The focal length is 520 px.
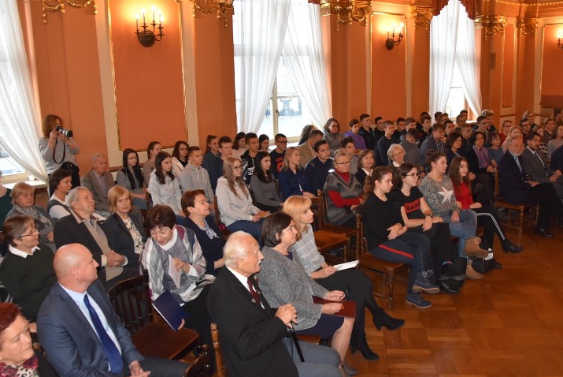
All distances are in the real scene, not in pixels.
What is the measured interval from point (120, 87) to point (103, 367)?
4.35 metres

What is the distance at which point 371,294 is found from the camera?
3.99 meters

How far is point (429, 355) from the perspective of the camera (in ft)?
12.8

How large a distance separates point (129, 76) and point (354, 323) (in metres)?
4.23

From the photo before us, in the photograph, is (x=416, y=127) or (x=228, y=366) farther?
(x=416, y=127)

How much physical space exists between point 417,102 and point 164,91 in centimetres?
568

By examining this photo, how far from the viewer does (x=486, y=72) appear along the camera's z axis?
12.3 meters

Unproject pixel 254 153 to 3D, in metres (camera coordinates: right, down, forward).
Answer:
(-0.35, -0.46, 6.81)

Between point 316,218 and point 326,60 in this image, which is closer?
point 316,218

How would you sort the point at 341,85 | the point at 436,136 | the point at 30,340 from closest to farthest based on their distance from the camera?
the point at 30,340 < the point at 436,136 < the point at 341,85

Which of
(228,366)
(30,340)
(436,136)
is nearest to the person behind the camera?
(30,340)

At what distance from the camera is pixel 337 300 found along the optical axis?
3613 mm

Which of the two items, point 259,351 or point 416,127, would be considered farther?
point 416,127

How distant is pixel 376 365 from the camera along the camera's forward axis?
12.5 feet

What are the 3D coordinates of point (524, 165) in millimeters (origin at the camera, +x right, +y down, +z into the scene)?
(3255, -311, 6862)

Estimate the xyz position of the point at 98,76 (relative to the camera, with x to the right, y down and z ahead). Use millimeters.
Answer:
(-2141, -1307, 6079)

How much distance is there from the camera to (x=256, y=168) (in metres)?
6.21

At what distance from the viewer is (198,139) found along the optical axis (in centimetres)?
704

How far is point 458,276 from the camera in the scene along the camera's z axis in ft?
16.7

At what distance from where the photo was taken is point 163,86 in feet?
21.8

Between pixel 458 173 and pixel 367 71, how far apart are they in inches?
163

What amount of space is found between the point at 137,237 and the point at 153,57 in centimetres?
299

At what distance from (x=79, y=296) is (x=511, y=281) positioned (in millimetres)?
4292
